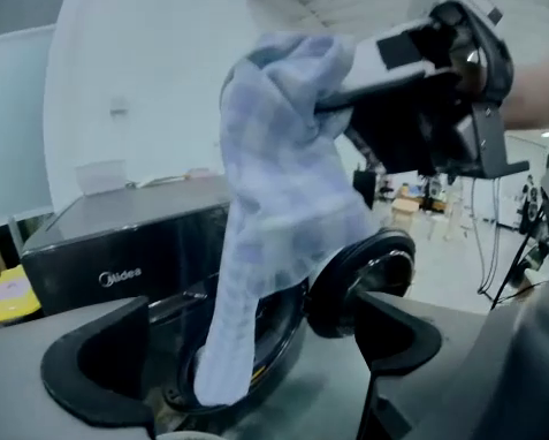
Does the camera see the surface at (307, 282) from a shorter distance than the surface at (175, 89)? yes
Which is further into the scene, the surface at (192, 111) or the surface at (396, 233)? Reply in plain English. Looks like the surface at (192, 111).
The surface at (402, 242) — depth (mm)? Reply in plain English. Estimated at 532 mm.
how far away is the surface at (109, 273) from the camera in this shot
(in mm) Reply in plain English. Somewhere near 130 mm.
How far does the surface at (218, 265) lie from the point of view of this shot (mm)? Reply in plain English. About 231 mm from the camera.
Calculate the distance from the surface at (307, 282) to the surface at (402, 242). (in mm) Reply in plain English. Approximately 347 mm.
